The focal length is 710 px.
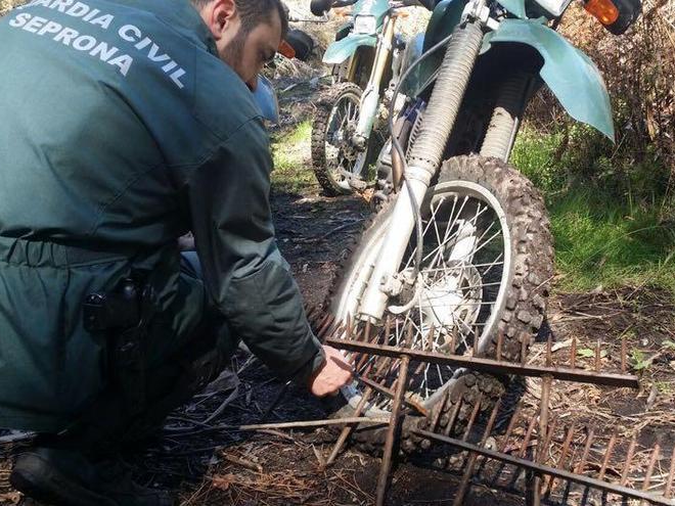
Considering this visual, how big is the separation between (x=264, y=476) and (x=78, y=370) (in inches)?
29.0

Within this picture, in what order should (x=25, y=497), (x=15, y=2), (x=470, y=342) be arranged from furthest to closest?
1. (x=15, y=2)
2. (x=470, y=342)
3. (x=25, y=497)

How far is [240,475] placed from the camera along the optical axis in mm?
2235

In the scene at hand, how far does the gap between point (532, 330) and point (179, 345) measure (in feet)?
3.62

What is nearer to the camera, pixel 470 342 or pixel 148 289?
pixel 148 289

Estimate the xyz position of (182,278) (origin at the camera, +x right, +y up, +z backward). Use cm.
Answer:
(-46, -8, -209)

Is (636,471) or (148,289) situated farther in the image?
(636,471)

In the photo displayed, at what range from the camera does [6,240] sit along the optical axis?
167cm

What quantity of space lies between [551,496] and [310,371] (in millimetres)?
793

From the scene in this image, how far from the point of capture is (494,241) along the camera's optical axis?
11.4ft

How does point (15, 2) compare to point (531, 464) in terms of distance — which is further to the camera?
point (15, 2)

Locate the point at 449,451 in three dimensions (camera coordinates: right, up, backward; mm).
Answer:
(367, -649, -2302)

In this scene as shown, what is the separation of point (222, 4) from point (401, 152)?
0.98m

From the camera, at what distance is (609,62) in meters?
3.76

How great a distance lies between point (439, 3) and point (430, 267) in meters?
1.31

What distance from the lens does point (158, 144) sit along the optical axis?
1.73 m

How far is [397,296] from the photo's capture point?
8.89ft

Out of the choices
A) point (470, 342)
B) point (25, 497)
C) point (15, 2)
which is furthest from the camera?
point (15, 2)

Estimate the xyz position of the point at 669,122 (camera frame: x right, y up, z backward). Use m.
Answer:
(1.70, 0.67, -3.59)

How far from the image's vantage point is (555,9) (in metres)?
2.83

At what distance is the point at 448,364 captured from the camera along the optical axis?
192 centimetres

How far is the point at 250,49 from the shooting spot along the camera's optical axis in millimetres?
2033

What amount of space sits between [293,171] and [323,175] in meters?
0.81
